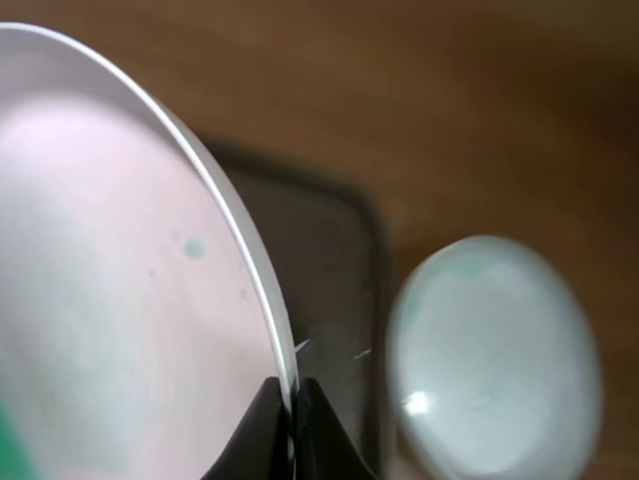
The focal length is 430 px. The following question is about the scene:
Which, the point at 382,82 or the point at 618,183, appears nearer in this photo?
the point at 382,82

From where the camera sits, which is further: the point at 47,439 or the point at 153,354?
the point at 47,439

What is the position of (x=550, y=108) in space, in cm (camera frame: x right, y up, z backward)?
(26.1, 14.9, -50.5)

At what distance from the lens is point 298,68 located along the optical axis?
14.01 inches

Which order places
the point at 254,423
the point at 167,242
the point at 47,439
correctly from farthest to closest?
the point at 47,439
the point at 167,242
the point at 254,423

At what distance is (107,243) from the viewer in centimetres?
11.9

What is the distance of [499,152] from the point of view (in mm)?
440

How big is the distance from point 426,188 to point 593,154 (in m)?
0.266

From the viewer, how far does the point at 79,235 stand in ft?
0.398

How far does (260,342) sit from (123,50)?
0.272m

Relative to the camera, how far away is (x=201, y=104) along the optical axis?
0.998ft

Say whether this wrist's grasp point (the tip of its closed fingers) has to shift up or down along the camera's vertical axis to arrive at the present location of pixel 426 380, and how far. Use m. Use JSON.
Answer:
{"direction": "down", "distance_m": 0.065}

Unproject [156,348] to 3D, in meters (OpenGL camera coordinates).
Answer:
(-0.047, -0.031, -0.120)

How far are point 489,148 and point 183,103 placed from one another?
29.6 cm

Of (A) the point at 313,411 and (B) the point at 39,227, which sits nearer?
(A) the point at 313,411

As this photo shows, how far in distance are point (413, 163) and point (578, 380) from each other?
233 millimetres

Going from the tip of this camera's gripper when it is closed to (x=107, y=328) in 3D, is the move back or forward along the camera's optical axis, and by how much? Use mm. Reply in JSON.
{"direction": "forward", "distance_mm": 31}

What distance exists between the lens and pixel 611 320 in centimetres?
43.5

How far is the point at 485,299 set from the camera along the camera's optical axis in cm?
36.2

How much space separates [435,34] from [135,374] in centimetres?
45.1

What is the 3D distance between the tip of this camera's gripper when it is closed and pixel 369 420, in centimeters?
21.2

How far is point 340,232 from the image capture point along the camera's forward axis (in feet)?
1.050

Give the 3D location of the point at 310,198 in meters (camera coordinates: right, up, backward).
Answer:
(-0.007, 0.031, -0.317)

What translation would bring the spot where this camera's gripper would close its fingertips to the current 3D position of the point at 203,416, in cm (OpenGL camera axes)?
(-2.6, -1.5, -2.5)

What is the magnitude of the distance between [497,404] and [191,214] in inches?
12.23

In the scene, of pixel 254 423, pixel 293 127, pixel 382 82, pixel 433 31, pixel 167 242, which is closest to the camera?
pixel 254 423

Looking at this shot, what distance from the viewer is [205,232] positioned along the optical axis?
10.6 centimetres
